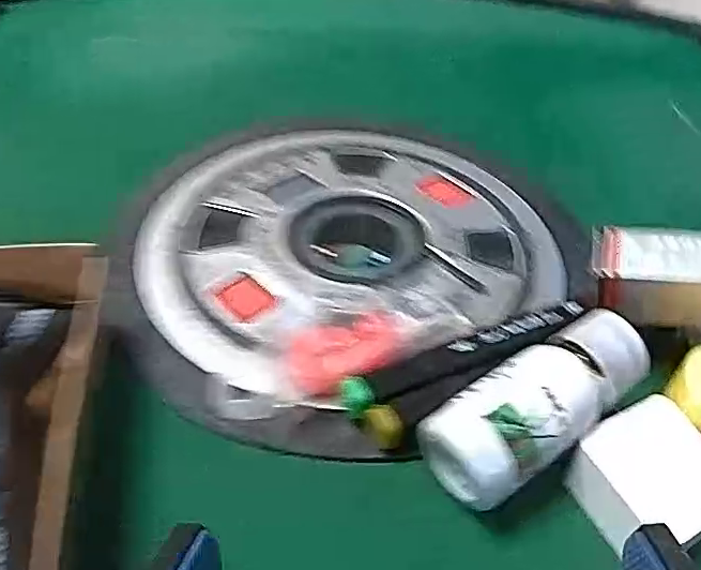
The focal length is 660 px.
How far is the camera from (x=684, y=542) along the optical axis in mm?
168

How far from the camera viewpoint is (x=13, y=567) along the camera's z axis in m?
0.156

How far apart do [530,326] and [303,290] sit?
3.67 inches

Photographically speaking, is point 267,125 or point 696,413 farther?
point 267,125

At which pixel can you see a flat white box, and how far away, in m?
[661,483], 0.183 m

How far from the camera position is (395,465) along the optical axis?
0.708 feet

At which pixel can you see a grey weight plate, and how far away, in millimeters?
(255,237), 297 millimeters

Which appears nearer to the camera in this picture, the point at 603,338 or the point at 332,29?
the point at 603,338

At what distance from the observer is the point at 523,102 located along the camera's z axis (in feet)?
1.408

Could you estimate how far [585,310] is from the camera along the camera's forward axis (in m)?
0.247

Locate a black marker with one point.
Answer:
(490, 349)

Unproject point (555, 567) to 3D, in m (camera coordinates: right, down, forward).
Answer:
(0.065, 0.090, 0.189)

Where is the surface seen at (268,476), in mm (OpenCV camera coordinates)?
(-28, 62, 210)

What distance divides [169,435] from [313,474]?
52 millimetres

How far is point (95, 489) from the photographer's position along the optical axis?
20.0 cm

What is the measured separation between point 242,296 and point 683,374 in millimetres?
174

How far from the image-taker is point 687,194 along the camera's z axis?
0.364 metres

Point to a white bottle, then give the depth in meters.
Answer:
[512, 419], 0.187 meters

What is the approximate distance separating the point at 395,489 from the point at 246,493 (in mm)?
49

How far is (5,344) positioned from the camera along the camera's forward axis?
19.3 cm
